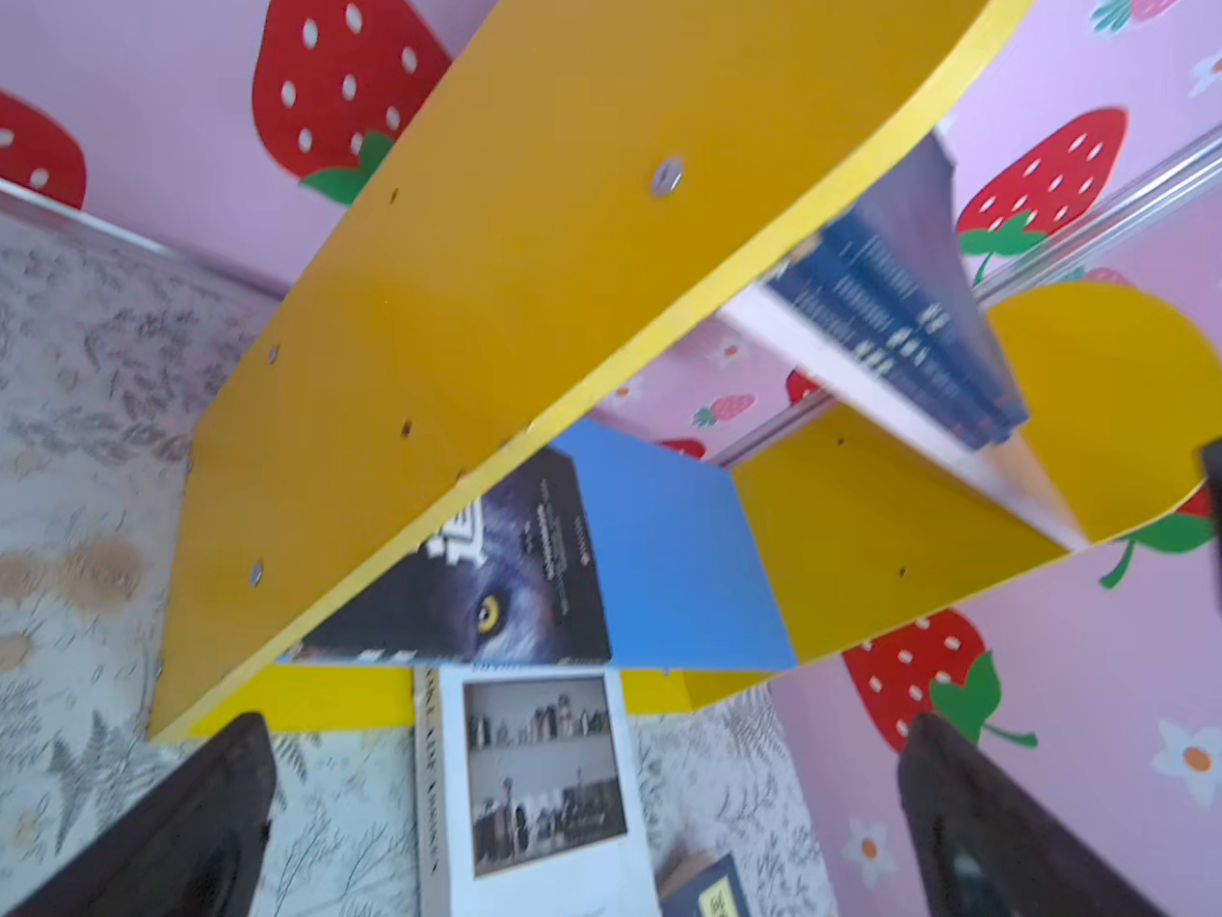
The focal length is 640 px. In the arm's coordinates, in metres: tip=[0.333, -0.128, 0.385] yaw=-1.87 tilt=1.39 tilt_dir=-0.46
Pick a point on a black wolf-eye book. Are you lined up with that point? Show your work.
Black wolf-eye book: pixel (492, 595)
Going straight down, the gripper lands: below the picture
Gap right in the picture ~ 0.117 m
Gap up in the picture ~ 0.175 m
Picture right, in the arm's axes = (cos(yaw), sin(yaw)) = (cos(-1.87), sin(-1.87)) = (-0.295, -0.956)
Picture up, in the arm's axes = (-sin(yaw), cos(yaw)) = (0.956, -0.295)
Move = gap right * picture right + gap up * picture up = 0.117 * (-0.295, -0.956) + 0.175 * (0.956, -0.295) = (0.133, -0.163) m
Goal = tip + move = (0.333, -0.128) + (0.133, -0.163) = (0.466, -0.291) m
Length of the move = sqrt(0.133**2 + (-0.163)**2) = 0.210 m
Lined up (within 0.02 m)? 0.210 >= 0.02, so no
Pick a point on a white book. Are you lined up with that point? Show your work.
White book: pixel (531, 808)
Going straight down, the gripper lands: below the picture
Gap right in the picture ~ 0.243 m
Gap up in the picture ~ 0.126 m
Picture right, in the arm's axes = (cos(yaw), sin(yaw)) = (cos(-1.87), sin(-1.87)) = (-0.295, -0.956)
Picture up, in the arm's axes = (-sin(yaw), cos(yaw)) = (0.956, -0.295)
Move = gap right * picture right + gap up * picture up = 0.243 * (-0.295, -0.956) + 0.126 * (0.956, -0.295) = (0.049, -0.269) m
Goal = tip + move = (0.333, -0.128) + (0.049, -0.269) = (0.382, -0.397) m
Length of the move = sqrt(0.049**2 + (-0.269)**2) = 0.273 m
Lined up (within 0.02 m)? 0.273 >= 0.02, so no
